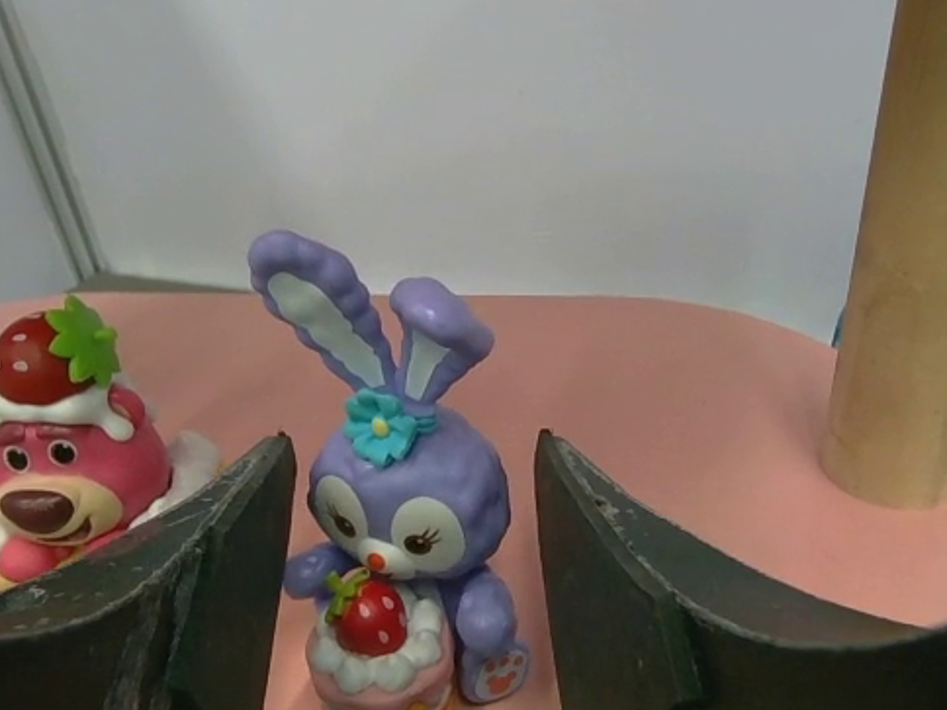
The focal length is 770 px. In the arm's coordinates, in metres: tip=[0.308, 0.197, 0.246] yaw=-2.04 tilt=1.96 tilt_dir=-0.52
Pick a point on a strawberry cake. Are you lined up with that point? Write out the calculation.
Strawberry cake: at (380, 671)
Spot straight below the gripper: (440, 599)
Error right in the picture ~ -0.008 m
Error up in the picture ~ -0.035 m
Picture right, in the arm's axes = (cos(yaw), sin(yaw)) = (cos(-2.04), sin(-2.04)) = (-0.452, -0.892)
Picture up, in the arm's axes = (-sin(yaw), cos(yaw)) = (0.892, -0.452)
Move = error right * picture right + error up * picture up = -0.008 * (-0.452, -0.892) + (-0.035) * (0.892, -0.452) = (-0.028, 0.023) m
Goal = tip + move = (0.308, 0.197) + (-0.028, 0.023) = (0.280, 0.220) m
Distance to move = sqrt((-0.028)**2 + 0.023**2) = 0.036 m
Lined up (within 0.02 m)? 0.036 >= 0.02, so no
